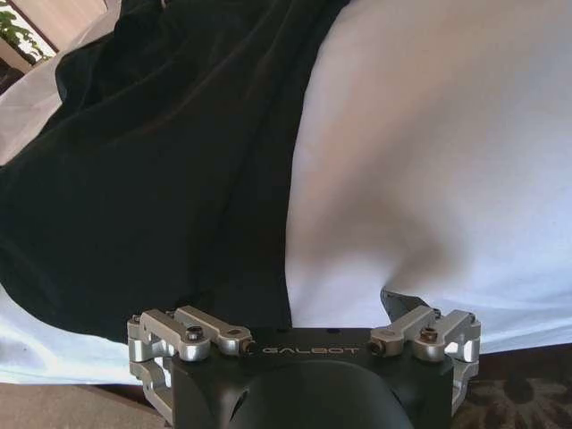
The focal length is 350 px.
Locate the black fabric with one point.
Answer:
[153, 179]

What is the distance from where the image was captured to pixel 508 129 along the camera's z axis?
156 mm

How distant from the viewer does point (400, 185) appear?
0.17 m

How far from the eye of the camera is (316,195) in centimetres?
19.0

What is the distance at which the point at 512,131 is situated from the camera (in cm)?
15.6

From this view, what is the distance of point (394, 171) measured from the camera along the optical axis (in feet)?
0.57
